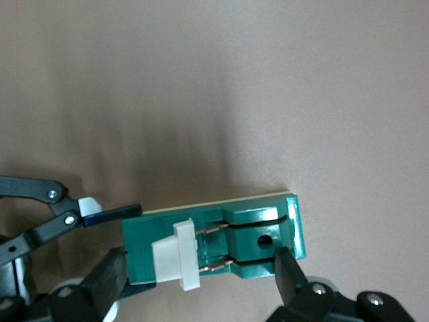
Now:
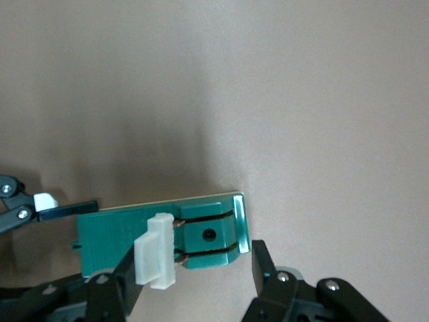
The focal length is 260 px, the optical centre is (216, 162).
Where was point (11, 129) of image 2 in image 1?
[52, 132]
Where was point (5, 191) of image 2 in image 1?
[51, 197]
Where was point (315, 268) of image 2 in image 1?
[374, 274]
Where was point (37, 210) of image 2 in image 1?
[82, 215]
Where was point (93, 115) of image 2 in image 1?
[132, 113]
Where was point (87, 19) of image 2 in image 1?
[122, 12]
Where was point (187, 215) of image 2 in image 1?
[238, 219]
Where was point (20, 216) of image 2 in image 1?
[66, 222]
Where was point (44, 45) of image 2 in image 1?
[80, 43]
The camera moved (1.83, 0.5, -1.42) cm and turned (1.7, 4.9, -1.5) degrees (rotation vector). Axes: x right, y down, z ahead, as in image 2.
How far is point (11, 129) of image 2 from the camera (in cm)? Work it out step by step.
In image 1: (52, 132)
Lens distortion: small
Corrected for the turn = (52, 132) rotated by (-1.7, -4.9, 1.5) degrees = (21, 133)
Shift in x = 21 - 11 = 10 px
Pixels from centre = 21 - 216 = -195 px
Depth = (focal length * move right - pixels from centre * move ahead) / shift = (260 * 1.83 - (-195) * (-1.42)) / 10 = (475.8 - 276.9) / 10 = 198.9 / 10 = 19.9 cm
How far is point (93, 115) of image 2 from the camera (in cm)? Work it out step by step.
In image 1: (132, 113)
Lens distortion: small
Corrected for the turn = (132, 113) rotated by (-1.7, -4.9, 1.5) degrees = (108, 117)
Shift in x = 108 - 93 = 15 px
Pixels from centre = 108 - 216 = -108 px
Depth = (focal length * move right - pixels from centre * move ahead) / shift = (260 * 1.83 - (-108) * (-1.42)) / 15 = (475.8 - 153.36) / 15 = 322.44 / 15 = 21.5 cm
